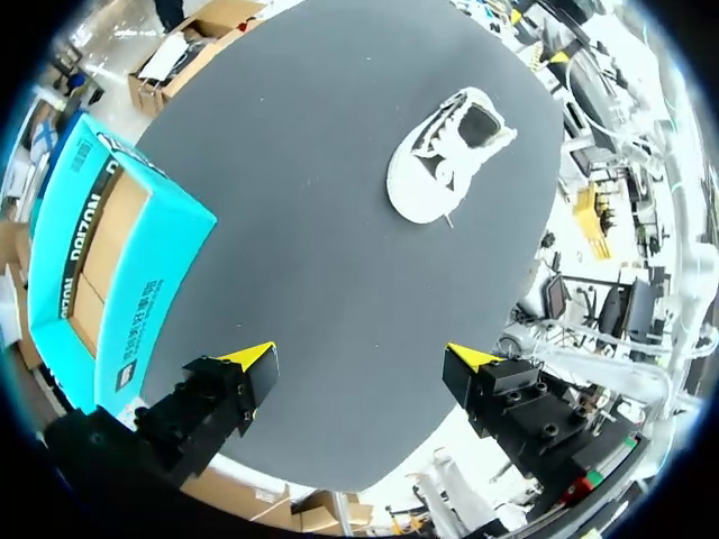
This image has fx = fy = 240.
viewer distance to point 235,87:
9.5 in
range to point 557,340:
38.8 in
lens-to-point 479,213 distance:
13.2 in
